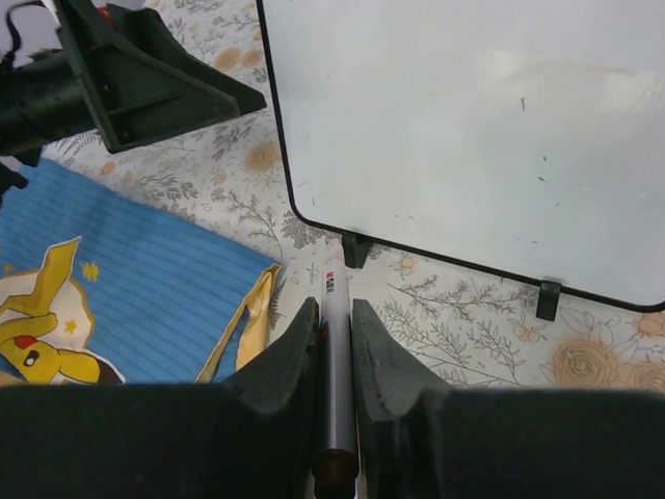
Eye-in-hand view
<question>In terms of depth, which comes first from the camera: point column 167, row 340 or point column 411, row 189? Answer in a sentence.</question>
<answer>In the depth comparison of point column 167, row 340 and point column 411, row 189, the closer one is point column 411, row 189.</answer>
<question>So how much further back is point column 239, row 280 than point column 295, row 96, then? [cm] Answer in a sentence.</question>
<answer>Point column 239, row 280 is farther from the camera than point column 295, row 96 by 7.2 cm.</answer>
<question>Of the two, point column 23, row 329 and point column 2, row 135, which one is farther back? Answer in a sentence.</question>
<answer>In this photo, of point column 23, row 329 and point column 2, row 135, the more distant one is point column 23, row 329.</answer>
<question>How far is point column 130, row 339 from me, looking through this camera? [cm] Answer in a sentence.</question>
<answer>In camera coordinates, point column 130, row 339 has a depth of 44.2 cm.</answer>
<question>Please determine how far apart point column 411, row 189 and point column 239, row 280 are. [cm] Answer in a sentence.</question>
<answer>The 3D distance between point column 411, row 189 and point column 239, row 280 comes to 18.0 cm.</answer>
